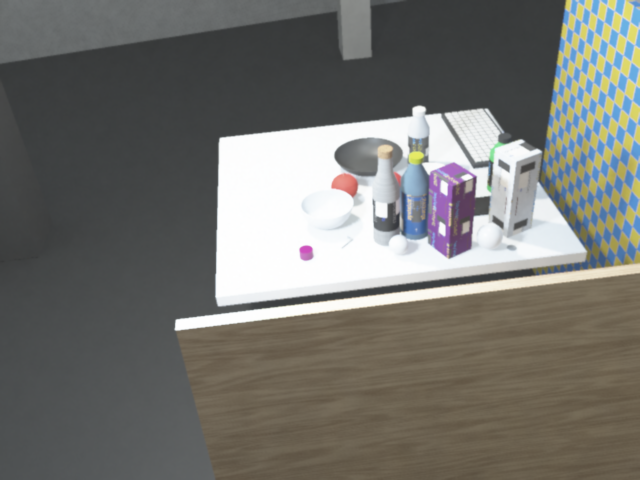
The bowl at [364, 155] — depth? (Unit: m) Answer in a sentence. The range from the camera to the bowl at [364, 155] is 1.85 metres.
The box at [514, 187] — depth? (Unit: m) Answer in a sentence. The range from the camera to the box at [514, 187] is 1.45 metres.
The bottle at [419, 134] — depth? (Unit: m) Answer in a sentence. The range from the camera to the bottle at [419, 134] is 1.71 metres.
